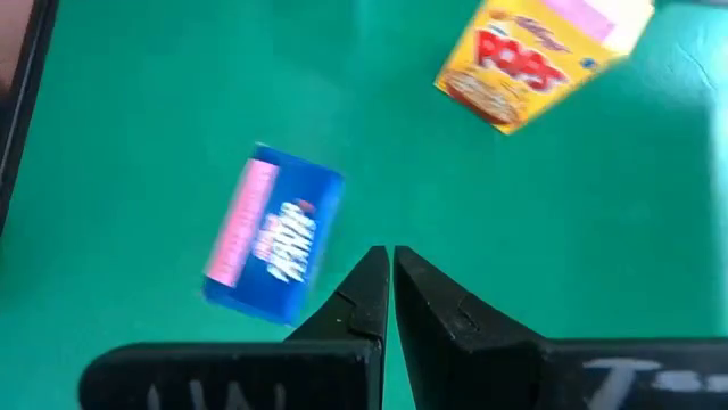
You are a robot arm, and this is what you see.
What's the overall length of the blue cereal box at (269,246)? Approx. 0.068 m
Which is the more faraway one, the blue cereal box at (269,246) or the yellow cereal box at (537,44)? The yellow cereal box
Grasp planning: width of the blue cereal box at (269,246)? Approx. 0.043 m
